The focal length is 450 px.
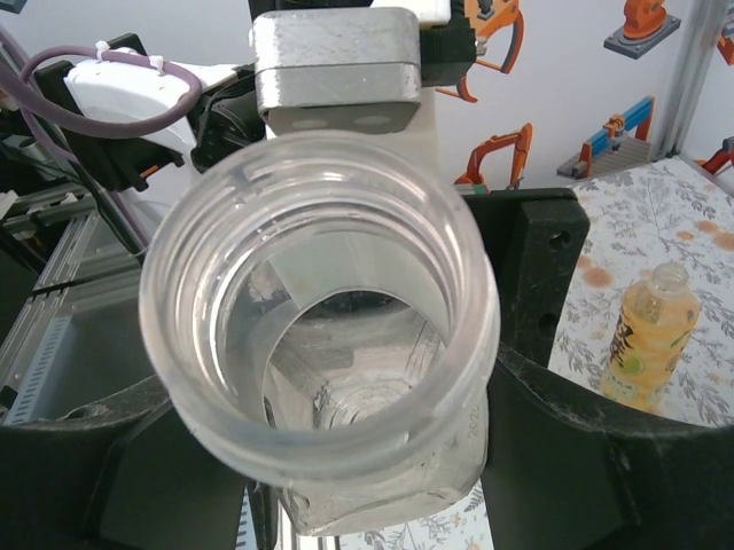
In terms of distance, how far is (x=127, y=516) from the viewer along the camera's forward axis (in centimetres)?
6.6

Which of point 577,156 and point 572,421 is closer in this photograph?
point 572,421

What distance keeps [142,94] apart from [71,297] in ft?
2.452

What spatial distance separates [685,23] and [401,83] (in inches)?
34.70

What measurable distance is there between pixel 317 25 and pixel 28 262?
139.3cm

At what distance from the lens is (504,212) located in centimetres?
15.8

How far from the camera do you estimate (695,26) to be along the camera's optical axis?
2.381ft

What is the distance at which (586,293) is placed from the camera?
652 mm

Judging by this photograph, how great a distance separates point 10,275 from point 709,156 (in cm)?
149.1

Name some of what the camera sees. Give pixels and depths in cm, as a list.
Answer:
- amber bottle (648, 337): 41.5 cm

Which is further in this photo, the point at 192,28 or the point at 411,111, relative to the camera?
the point at 192,28

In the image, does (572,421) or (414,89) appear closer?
(572,421)

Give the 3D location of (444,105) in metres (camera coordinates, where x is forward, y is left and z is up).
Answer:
(0.762, -0.127, 0.284)

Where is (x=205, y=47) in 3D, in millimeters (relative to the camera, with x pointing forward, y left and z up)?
(648, 237, 327)

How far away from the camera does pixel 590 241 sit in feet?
2.352

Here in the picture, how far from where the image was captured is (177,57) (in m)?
0.652

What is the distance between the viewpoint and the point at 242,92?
0.272 m

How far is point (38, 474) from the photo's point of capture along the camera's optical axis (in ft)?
0.165
